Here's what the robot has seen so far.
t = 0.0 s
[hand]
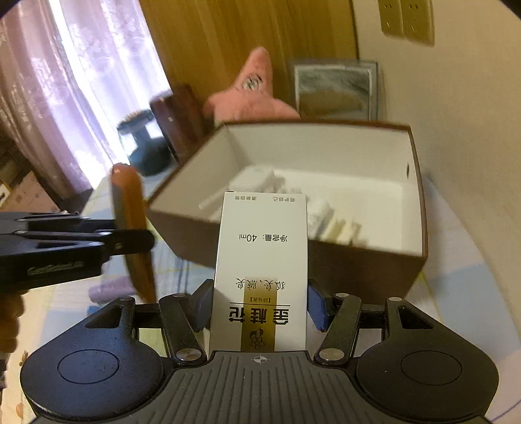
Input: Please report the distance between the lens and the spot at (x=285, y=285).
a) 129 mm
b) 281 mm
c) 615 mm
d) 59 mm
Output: a) 129 mm
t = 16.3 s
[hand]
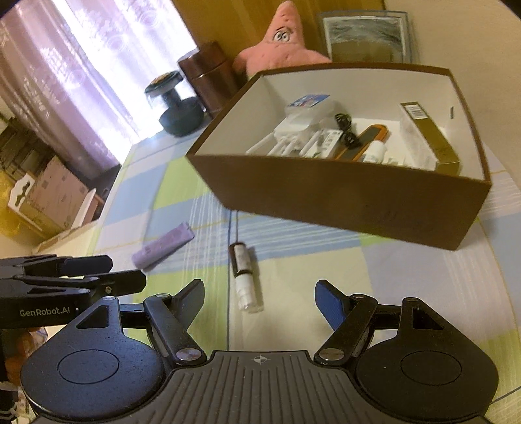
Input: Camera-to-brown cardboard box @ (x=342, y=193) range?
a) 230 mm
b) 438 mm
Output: a) 230 mm
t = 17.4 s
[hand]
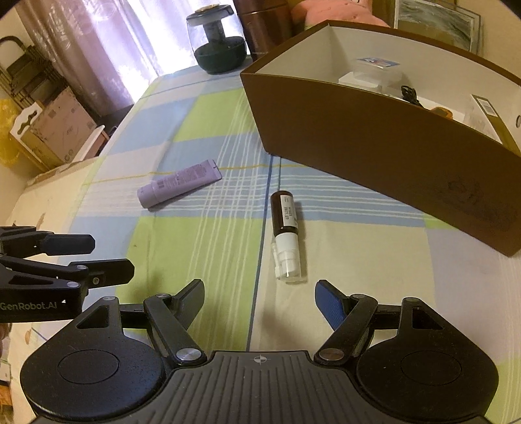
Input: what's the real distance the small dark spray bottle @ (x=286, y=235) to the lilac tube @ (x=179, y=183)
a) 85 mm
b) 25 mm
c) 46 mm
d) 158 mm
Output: d) 158 mm
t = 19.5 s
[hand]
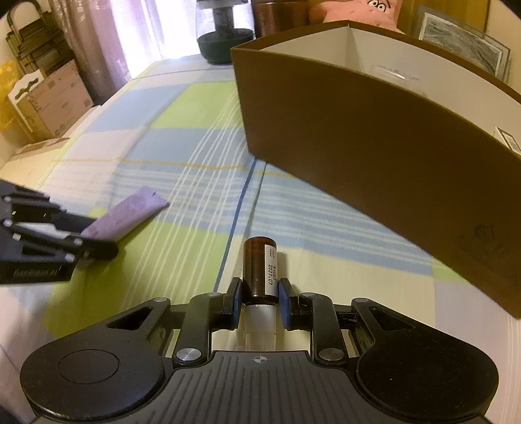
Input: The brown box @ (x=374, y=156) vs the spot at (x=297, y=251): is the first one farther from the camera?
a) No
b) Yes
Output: a) No
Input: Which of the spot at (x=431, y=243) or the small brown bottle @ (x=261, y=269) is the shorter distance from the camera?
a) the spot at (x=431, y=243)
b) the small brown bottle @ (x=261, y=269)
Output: b) the small brown bottle @ (x=261, y=269)
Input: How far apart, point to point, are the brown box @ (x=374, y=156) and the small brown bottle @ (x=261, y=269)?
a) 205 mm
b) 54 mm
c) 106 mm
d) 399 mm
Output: c) 106 mm
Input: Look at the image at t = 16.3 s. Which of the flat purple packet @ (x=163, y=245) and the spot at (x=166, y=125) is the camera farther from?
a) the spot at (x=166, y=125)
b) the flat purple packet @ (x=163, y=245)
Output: a) the spot at (x=166, y=125)
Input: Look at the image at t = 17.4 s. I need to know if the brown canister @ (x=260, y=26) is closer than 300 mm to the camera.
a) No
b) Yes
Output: a) No
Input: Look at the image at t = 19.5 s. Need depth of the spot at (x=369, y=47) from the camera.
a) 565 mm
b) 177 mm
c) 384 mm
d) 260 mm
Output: d) 260 mm
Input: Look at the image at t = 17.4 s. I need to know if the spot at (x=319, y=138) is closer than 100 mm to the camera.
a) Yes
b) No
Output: b) No
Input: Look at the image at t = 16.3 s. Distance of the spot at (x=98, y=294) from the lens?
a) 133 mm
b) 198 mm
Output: a) 133 mm
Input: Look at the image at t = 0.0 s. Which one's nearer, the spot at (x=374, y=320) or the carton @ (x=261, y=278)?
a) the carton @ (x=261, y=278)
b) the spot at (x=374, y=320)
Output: b) the spot at (x=374, y=320)
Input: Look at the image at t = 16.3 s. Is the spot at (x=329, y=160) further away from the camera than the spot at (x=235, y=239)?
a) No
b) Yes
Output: a) No
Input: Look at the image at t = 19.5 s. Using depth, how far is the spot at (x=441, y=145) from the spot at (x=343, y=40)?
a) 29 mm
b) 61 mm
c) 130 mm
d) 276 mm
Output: d) 276 mm
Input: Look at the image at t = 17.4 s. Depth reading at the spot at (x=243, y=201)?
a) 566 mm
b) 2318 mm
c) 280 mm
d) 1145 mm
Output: c) 280 mm
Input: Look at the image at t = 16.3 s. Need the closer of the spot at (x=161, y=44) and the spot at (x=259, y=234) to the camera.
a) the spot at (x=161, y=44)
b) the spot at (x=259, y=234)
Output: b) the spot at (x=259, y=234)
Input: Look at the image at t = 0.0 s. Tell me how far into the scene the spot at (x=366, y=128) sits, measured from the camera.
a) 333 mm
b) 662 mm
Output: a) 333 mm
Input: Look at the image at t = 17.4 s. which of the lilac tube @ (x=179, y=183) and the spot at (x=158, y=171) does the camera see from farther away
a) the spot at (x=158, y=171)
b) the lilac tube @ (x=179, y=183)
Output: a) the spot at (x=158, y=171)
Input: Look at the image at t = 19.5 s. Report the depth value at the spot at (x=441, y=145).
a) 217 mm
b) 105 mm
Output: b) 105 mm
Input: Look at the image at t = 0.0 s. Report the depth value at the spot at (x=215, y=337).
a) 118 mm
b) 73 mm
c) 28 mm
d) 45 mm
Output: a) 118 mm
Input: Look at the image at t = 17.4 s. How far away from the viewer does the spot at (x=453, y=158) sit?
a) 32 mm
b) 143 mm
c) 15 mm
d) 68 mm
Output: b) 143 mm
